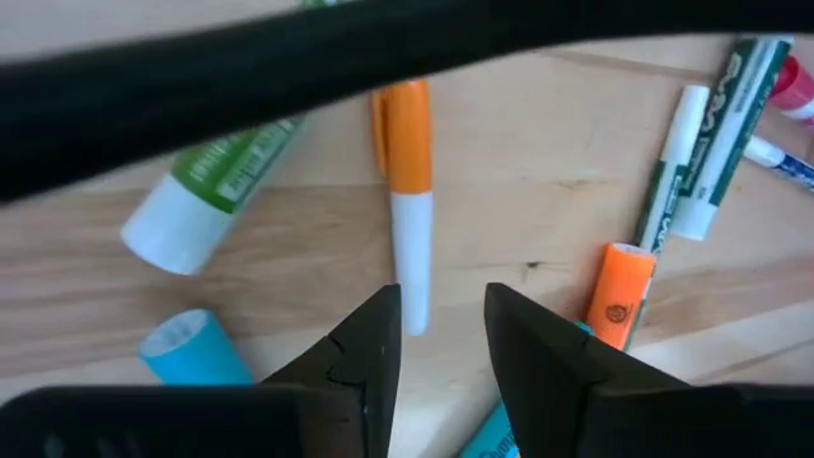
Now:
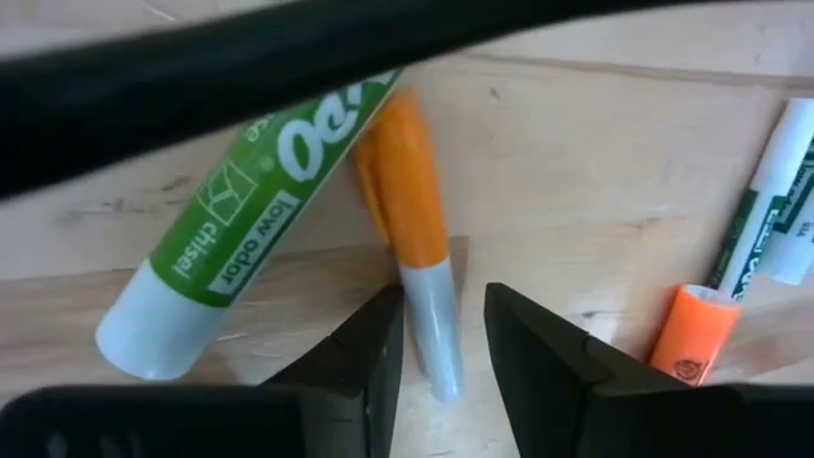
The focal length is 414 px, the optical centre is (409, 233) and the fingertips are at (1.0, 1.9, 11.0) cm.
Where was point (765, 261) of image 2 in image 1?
[675, 221]
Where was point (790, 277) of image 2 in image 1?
[695, 234]
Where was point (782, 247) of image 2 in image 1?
[688, 209]
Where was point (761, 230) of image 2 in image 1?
[669, 194]
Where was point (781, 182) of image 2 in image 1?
[682, 154]
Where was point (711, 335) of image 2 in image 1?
[636, 283]
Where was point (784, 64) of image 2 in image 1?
[678, 59]
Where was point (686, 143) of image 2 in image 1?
[604, 117]
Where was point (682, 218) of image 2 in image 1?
[606, 182]
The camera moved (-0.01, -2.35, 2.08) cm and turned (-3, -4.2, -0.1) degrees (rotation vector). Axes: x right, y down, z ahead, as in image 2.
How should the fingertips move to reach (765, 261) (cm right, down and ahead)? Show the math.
In image 1: (675, 221)
Lens distortion: small
Without the rotation = (675, 221) rotated by (3, 4.2, 0.1) degrees = (721, 199)
Shift in y = 199 − 261 = -62 px
Pixels from centre = 199 − 233 = -34 px
Depth = (focal length × move down − pixels from centre × move ahead) / shift = (414 × (-2.35) − (-34) × 2.08) / (-62) = (-972.9 − (-70.72)) / (-62) = -902.18 / (-62) = 14.6 cm
Right of the camera ≈ 12.8 cm
Down from the camera ≈ 1.0 cm
From the fingertips = (right, down, depth) − fingertips = (12.8, 1.0, 14.6) − (1.0, 1.9, 11.0) = (11.8, -0.9, 3.6) cm
Between the fingers? no
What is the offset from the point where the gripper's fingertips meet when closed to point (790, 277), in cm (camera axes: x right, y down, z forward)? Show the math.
In image 1: (695, 234)
Lens distortion: small
Without the rotation = (695, 234) rotated by (3, 4.2, 0.1) degrees = (743, 212)
Shift in y = 212 − 277 = -65 px
Pixels from centre = 212 − 233 = -21 px
Depth = (focal length × move down − pixels from centre × move ahead) / shift = (414 × (-2.35) − (-21) × 2.08) / (-65) = (-972.9 − (-43.68)) / (-65) = -929.22 / (-65) = 14.3 cm
Right of the camera ≈ 13.4 cm
Down from the camera ≈ 1.6 cm
From the fingertips = (right, down, depth) − fingertips = (13.4, 1.6, 14.3) − (1.0, 1.9, 11.0) = (12.4, -0.3, 3.3) cm
Between the fingers? no
